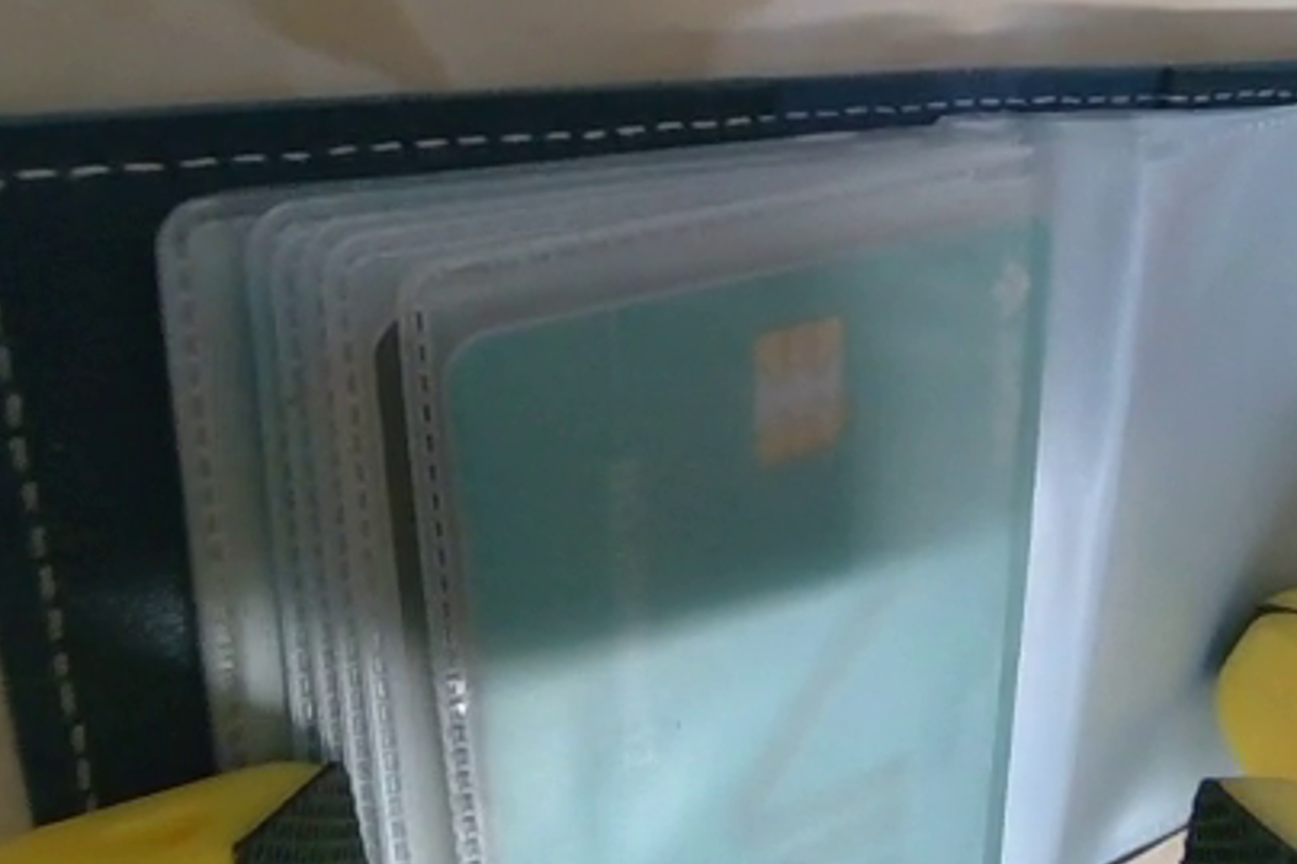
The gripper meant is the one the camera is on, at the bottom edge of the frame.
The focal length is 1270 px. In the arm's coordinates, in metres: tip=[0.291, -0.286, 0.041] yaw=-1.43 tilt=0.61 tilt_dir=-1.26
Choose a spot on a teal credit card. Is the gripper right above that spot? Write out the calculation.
Teal credit card: pixel (720, 618)
Spot straight below the gripper: (689, 747)
Gap right in the picture ~ 0.003 m
Gap up in the picture ~ 0.012 m
Picture right, in the arm's axes = (cos(yaw), sin(yaw)) = (cos(-1.43), sin(-1.43)) = (0.140, -0.990)
Picture up, in the arm's axes = (-sin(yaw), cos(yaw)) = (0.990, 0.140)
Move = gap right * picture right + gap up * picture up = 0.003 * (0.140, -0.990) + 0.012 * (0.990, 0.140) = (0.012, -0.001) m
Goal = tip + move = (0.291, -0.286) + (0.012, -0.001) = (0.303, -0.287) m
Length of the move = sqrt(0.012**2 + (-0.001)**2) = 0.012 m
Lined up (within 0.02 m)? 0.012 < 0.02, so yes
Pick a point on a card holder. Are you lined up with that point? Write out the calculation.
Card holder: pixel (40, 457)
Spot straight below the gripper: (689, 747)
Gap right in the picture ~ -0.041 m
Gap up in the picture ~ 0.032 m
Picture right, in the arm's axes = (cos(yaw), sin(yaw)) = (cos(-1.43), sin(-1.43)) = (0.140, -0.990)
Picture up, in the arm's axes = (-sin(yaw), cos(yaw)) = (0.990, 0.140)
Move = gap right * picture right + gap up * picture up = -0.041 * (0.140, -0.990) + 0.032 * (0.990, 0.140) = (0.026, 0.045) m
Goal = tip + move = (0.291, -0.286) + (0.026, 0.045) = (0.317, -0.241) m
Length of the move = sqrt(0.026**2 + 0.045**2) = 0.052 m
Lined up (within 0.02 m)? 0.052 >= 0.02, so no
